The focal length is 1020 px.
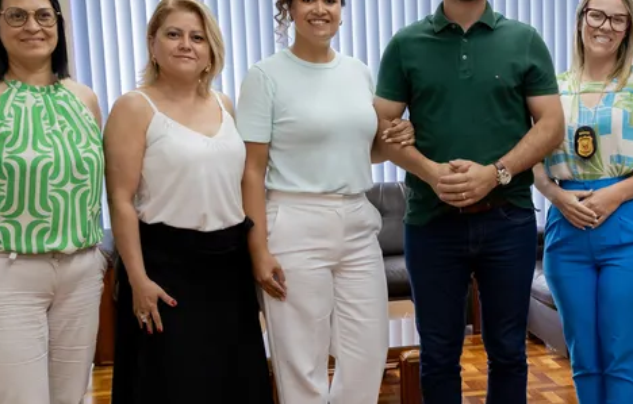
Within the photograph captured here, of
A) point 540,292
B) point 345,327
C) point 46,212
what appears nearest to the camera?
point 46,212

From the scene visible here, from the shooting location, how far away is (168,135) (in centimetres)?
269

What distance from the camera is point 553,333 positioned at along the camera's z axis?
4877mm

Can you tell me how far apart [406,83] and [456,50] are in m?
0.18

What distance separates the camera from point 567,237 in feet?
9.81

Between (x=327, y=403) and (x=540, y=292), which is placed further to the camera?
(x=540, y=292)

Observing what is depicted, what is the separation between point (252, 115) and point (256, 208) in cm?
25

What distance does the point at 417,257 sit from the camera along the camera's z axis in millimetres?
3012

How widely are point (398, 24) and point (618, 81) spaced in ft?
11.0

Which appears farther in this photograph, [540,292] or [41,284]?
[540,292]

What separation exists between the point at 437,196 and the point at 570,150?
1.38ft

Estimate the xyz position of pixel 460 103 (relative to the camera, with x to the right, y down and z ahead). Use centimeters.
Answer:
(41, -28, 287)

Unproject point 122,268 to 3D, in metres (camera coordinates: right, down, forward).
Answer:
(-0.51, 0.18, 2.80)

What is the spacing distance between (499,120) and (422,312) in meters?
0.62

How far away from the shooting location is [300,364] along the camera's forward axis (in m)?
2.94

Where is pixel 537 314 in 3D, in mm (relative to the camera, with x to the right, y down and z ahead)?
(1120, 570, 5041)

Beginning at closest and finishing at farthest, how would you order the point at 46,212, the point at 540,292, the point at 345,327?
the point at 46,212 < the point at 345,327 < the point at 540,292

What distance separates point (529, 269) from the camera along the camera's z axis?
3.02m

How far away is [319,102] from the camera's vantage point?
2850 millimetres

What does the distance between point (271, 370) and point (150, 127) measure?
1037mm

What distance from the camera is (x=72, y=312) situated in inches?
105

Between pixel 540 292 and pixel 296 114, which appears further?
pixel 540 292

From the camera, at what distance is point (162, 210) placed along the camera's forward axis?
273 centimetres
